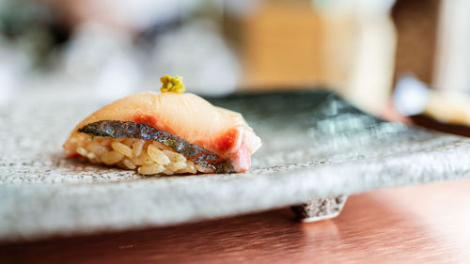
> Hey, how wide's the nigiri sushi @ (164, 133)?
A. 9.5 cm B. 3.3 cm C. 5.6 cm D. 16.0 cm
B. 3.3 cm
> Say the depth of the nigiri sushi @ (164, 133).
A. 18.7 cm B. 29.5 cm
A. 18.7 cm
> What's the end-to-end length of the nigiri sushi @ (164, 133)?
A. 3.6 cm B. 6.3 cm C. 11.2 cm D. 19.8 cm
B. 6.3 cm
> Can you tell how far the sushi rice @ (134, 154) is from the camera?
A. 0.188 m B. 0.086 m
A. 0.188 m
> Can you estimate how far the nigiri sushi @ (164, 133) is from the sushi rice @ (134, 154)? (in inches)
0.5 in
